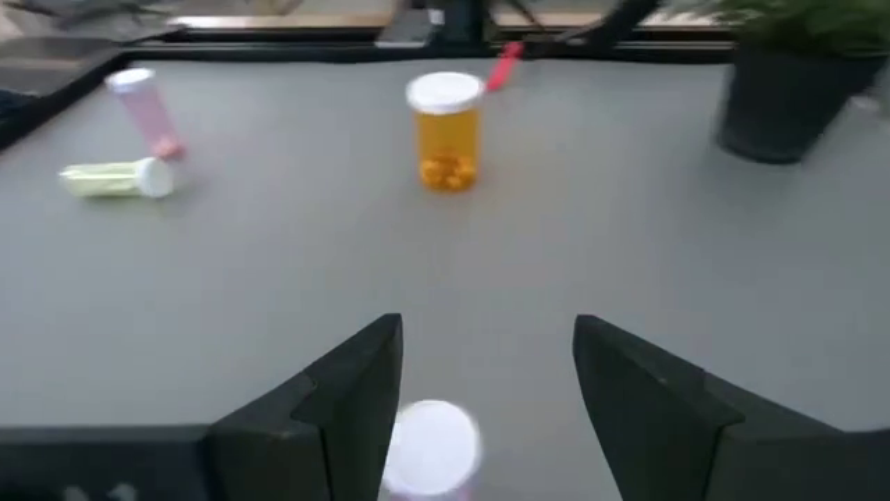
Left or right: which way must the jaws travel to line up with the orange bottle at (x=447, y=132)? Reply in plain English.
To bring the tool in line with the orange bottle at (x=447, y=132), nudge it left.

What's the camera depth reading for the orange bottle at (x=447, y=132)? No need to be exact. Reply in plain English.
Measured from the camera, the orange bottle at (x=447, y=132) is 11 in away.

